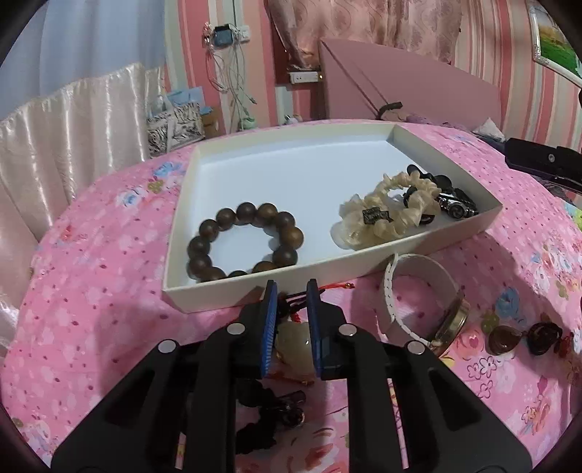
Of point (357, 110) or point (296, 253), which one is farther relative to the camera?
point (357, 110)

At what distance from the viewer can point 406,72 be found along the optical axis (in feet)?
3.119

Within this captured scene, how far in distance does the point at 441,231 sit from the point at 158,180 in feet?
1.085

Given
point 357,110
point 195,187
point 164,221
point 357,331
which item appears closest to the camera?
point 357,331

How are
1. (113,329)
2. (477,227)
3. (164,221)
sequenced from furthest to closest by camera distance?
1. (164,221)
2. (477,227)
3. (113,329)

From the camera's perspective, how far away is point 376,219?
169 mm

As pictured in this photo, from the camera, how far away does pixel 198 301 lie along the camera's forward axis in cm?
13.2

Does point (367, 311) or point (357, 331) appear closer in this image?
point (357, 331)

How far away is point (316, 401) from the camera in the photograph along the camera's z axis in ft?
0.320

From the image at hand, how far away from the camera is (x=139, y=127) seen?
466 mm

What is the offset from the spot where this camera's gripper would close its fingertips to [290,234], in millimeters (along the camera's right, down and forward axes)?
(0, -33, 39)

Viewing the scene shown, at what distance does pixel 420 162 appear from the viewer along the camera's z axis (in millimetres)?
284

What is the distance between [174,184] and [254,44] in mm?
1004

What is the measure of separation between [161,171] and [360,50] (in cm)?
118.8

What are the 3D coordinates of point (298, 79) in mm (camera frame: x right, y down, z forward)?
(44, -777, 951)

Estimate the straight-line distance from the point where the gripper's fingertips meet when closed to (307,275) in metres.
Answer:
0.015

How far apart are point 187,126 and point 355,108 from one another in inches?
33.13

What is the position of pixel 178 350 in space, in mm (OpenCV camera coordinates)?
(-38, 40, 62)

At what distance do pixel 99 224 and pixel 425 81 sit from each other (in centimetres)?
165.2

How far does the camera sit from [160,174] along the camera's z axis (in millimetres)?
273

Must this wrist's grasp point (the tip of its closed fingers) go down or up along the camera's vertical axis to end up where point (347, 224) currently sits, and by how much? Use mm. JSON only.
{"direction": "up", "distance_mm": 41}

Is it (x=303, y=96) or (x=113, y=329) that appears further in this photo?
(x=303, y=96)

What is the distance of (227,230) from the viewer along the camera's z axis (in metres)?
0.200

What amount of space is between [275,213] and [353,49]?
1.190 meters

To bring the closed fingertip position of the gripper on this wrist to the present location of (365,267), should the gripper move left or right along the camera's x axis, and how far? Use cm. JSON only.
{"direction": "right", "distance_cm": 5.2}

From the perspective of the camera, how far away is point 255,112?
1.047m

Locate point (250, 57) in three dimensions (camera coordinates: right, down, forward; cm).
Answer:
(-19.5, -85.8, 84.5)
